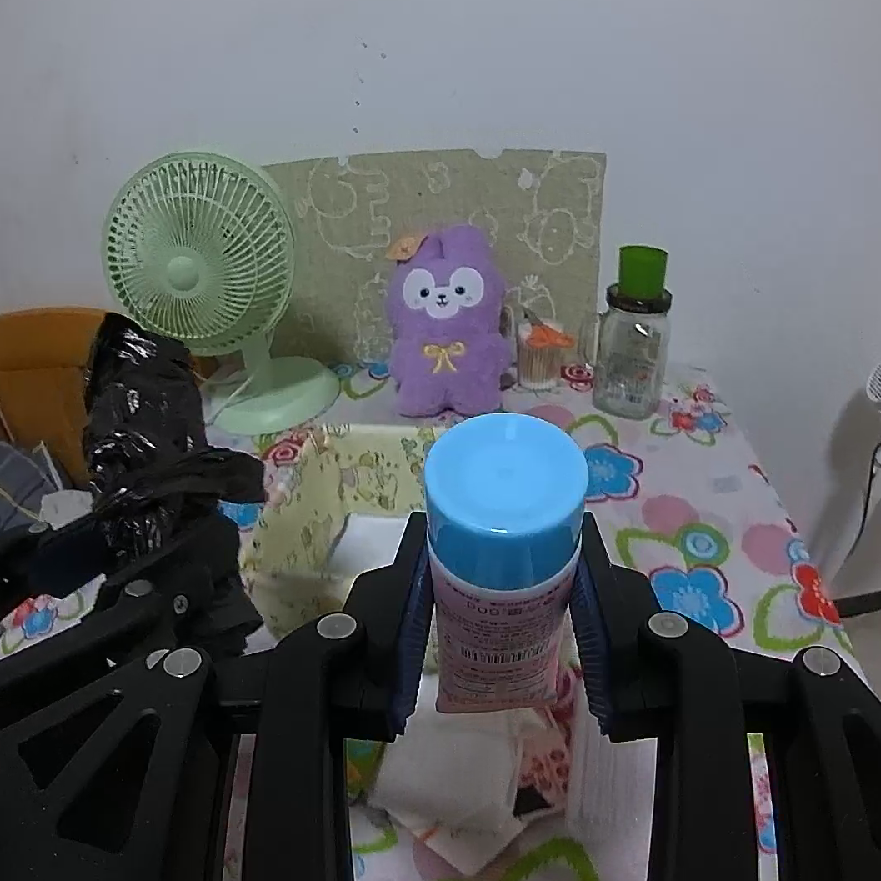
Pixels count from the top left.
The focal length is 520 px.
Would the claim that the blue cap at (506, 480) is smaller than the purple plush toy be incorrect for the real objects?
no
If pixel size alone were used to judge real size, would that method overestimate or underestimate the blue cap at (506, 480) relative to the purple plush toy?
overestimate
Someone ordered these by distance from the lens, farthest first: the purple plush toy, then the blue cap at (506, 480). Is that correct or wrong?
correct
